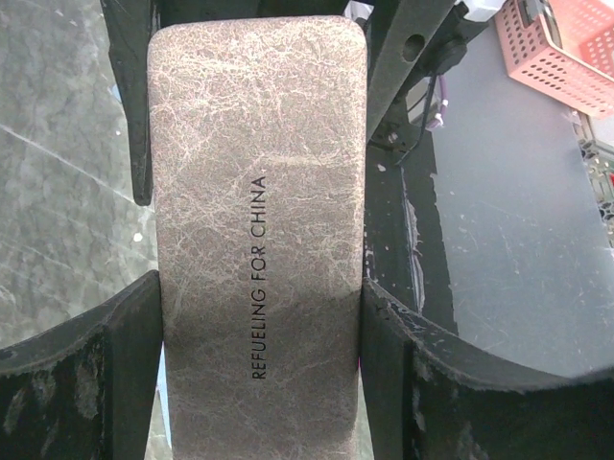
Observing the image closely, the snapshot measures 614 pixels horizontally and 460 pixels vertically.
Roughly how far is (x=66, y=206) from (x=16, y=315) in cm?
8.9

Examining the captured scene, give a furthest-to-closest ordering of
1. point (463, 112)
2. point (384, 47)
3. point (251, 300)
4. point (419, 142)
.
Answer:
point (463, 112) > point (419, 142) > point (384, 47) > point (251, 300)

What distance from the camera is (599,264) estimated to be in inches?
26.42

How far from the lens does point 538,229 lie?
0.62m

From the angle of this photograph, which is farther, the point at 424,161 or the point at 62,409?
the point at 424,161

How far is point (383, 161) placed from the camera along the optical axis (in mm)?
505

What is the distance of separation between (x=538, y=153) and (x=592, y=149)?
6.60 inches

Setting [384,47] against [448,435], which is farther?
[384,47]

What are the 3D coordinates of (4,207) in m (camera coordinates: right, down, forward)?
(-0.225, -0.017, 0.292)

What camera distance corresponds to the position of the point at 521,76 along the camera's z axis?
29.02 inches

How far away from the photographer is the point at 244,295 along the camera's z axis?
0.13 m

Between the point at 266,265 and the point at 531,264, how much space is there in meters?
0.56

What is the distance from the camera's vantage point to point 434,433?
71 mm

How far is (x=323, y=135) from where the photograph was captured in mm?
120

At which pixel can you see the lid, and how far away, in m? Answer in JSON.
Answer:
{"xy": [260, 192], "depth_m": 0.123}

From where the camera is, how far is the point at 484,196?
1.902ft

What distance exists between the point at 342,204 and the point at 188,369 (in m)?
0.07

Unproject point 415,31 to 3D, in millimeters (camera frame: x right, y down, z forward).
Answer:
(38, -70, 148)
